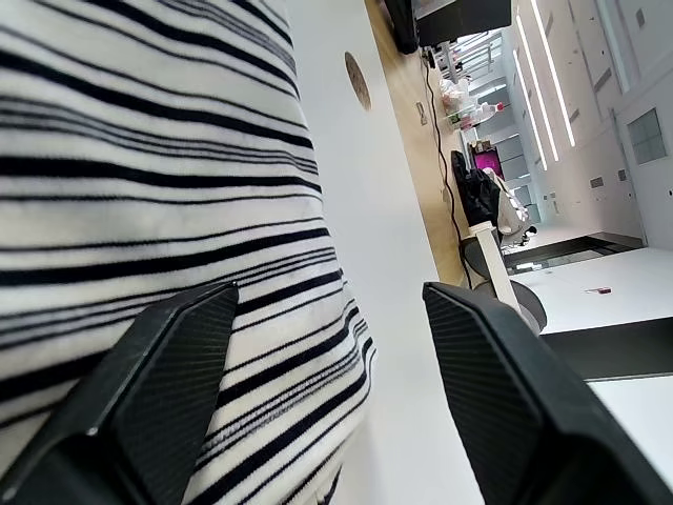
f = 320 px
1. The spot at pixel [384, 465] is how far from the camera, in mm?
178 mm
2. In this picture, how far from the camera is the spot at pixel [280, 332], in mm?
117 mm
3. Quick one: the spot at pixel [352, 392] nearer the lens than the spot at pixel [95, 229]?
nope
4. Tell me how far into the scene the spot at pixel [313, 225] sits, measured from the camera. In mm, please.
147 mm
